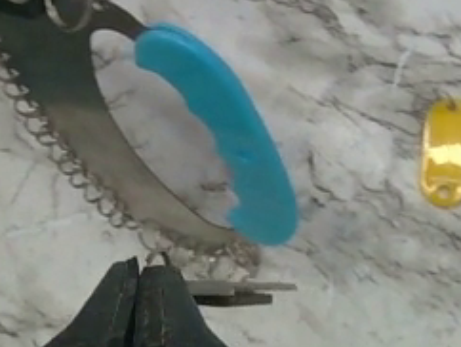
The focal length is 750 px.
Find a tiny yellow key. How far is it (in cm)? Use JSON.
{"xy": [450, 126], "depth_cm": 33.4}
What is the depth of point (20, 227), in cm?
42.6
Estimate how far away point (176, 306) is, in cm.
11.4
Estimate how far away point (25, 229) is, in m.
0.424
